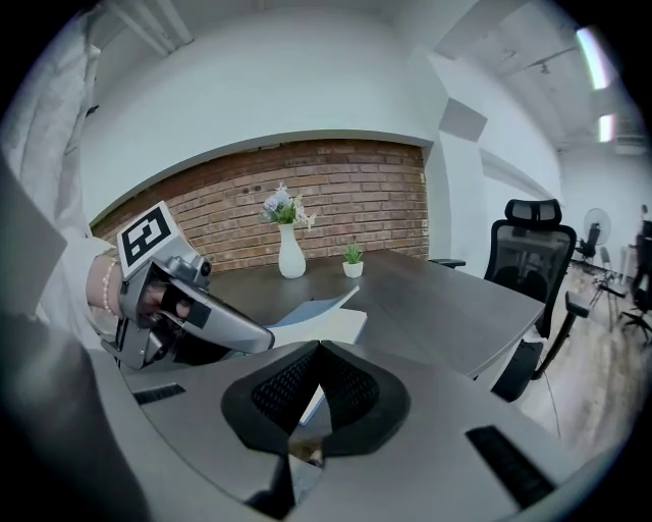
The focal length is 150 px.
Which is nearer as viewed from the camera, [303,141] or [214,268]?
[303,141]

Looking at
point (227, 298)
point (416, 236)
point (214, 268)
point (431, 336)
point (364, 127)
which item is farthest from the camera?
point (416, 236)

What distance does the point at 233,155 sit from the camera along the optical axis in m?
0.718

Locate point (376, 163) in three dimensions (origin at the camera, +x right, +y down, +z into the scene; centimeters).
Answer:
(32.8, -61.4, 81.4)

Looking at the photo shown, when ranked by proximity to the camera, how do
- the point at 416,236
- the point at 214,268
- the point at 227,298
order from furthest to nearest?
1. the point at 416,236
2. the point at 214,268
3. the point at 227,298

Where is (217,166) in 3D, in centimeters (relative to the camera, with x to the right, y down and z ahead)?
(-62.5, -58.1, 72.0)

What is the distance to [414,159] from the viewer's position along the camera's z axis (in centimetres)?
82.5

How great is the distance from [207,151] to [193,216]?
40.0cm

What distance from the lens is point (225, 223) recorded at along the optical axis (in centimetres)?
80.2

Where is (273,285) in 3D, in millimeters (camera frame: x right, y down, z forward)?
(-172, 76, 522)

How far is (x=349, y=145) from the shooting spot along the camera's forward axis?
2.547 feet

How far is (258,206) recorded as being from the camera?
804 mm

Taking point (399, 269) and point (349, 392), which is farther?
point (399, 269)

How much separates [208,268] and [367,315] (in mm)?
281

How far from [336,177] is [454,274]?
0.752 m

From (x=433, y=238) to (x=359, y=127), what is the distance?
32.16 inches

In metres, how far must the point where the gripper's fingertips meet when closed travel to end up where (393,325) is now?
0.202

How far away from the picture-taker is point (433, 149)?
70.9 centimetres

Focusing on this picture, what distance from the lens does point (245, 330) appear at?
0.116m

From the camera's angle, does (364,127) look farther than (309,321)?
Yes

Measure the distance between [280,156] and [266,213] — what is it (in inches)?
19.51

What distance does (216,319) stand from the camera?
4.27 inches

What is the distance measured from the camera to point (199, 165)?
697 mm

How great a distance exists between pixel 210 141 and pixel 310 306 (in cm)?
95.1

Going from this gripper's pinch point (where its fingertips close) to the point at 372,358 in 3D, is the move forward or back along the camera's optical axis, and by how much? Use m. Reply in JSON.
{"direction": "back", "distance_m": 0.032}

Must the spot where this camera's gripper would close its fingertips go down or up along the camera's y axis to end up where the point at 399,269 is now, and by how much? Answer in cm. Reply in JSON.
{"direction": "up", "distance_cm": 3.3}

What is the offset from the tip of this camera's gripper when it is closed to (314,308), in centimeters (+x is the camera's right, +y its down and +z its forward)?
(-1.1, 4.0, 21.1)
